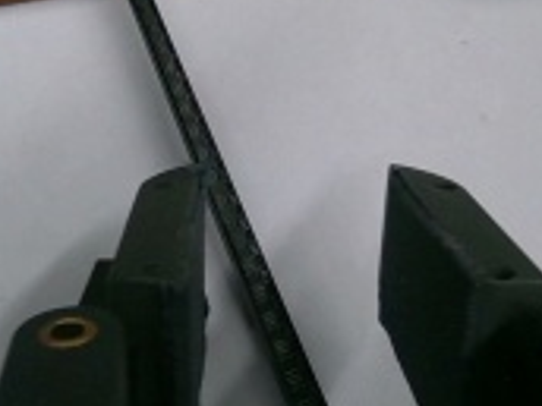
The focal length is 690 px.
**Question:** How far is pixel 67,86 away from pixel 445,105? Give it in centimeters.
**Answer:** roughly 8.2 centimeters

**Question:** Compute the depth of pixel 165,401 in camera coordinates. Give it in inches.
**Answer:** Around 2.9 inches.

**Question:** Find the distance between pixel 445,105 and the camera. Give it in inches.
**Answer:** I'd say 6.1 inches.

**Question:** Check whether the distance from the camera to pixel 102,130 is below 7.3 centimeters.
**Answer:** no

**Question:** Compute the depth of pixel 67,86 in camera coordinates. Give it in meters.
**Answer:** Pixel 67,86 sits about 0.139 meters away.

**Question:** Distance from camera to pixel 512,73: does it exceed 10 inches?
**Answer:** no

